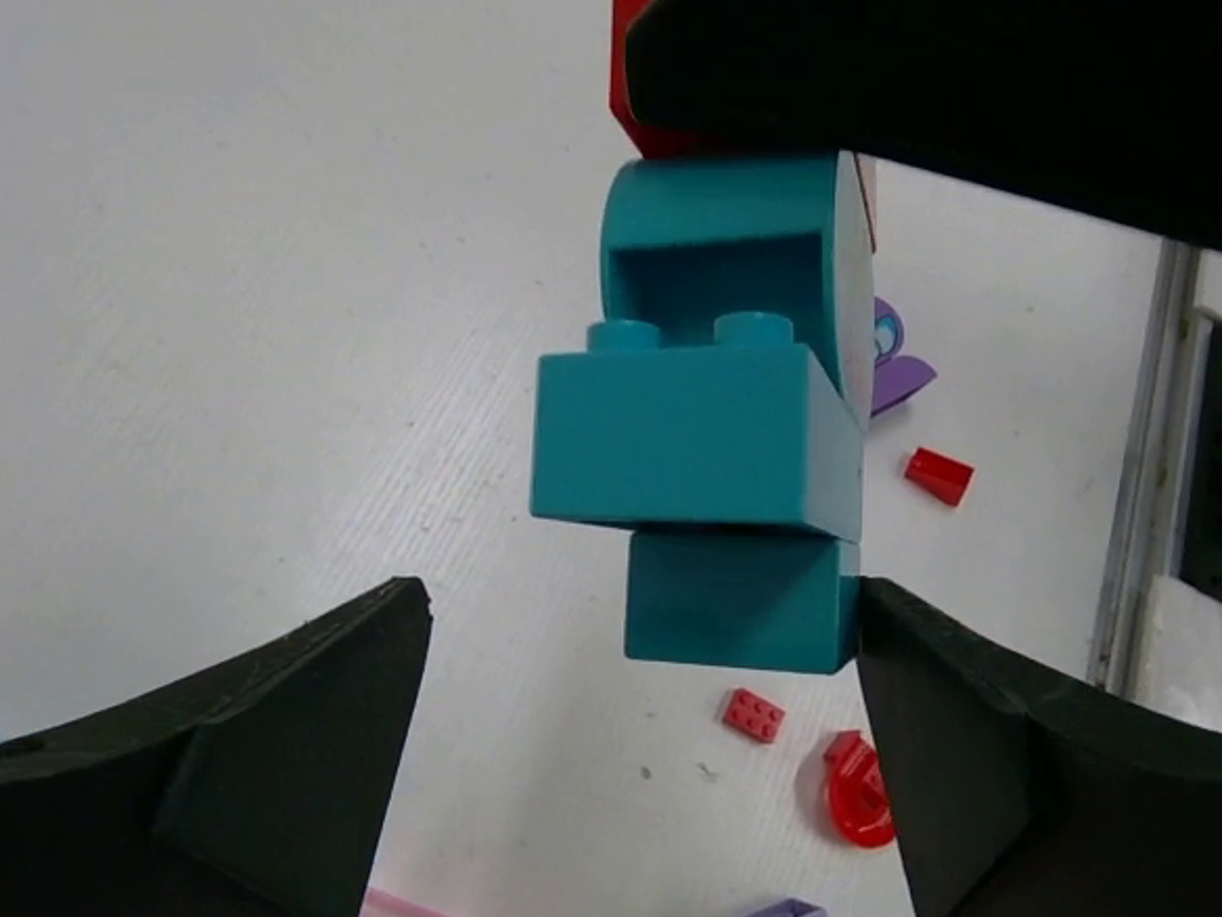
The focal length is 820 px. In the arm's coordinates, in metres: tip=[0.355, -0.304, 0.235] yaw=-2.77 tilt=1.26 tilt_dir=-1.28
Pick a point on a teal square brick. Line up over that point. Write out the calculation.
Teal square brick: pixel (739, 599)
Spot straight below the gripper: (633, 594)
Offset right in the picture: about 0.011 m
Offset up in the picture: about -0.007 m
Picture right, in the arm's axes = (cos(yaw), sin(yaw)) = (cos(-2.77), sin(-2.77)) = (-0.932, -0.363)
Picture up, in the arm's axes = (-sin(yaw), cos(yaw)) = (0.363, -0.932)
Move = offset right * picture right + offset up * picture up = 0.011 * (-0.932, -0.363) + (-0.007) * (0.363, -0.932) = (-0.013, 0.003) m
Goal = tip + move = (0.355, -0.304) + (-0.013, 0.003) = (0.342, -0.301) m
Length of the move = sqrt((-0.013)^2 + 0.003^2) = 0.013 m
Lined up already (within 0.02 m)? 0.013 < 0.02, so yes
